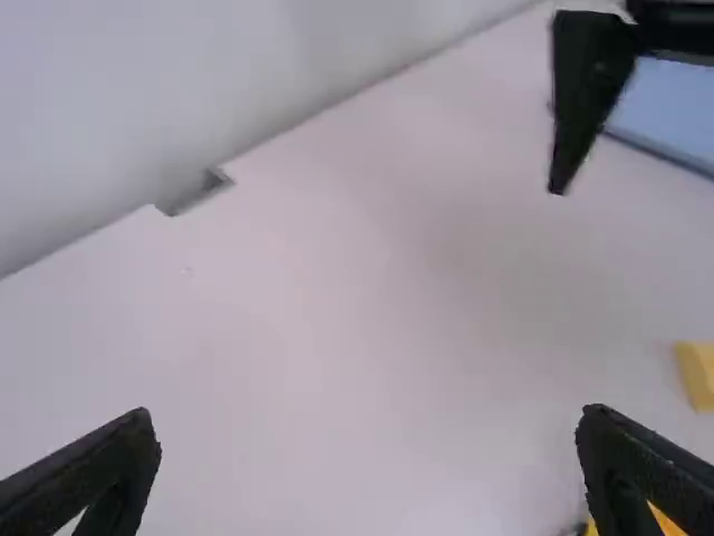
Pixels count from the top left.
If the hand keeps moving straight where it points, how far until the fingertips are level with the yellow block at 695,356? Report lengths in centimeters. 15.1 centimeters from the fingertips.
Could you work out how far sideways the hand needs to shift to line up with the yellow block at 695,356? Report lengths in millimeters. Approximately 207 millimeters to the right.
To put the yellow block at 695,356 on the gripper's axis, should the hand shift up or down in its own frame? Go down.
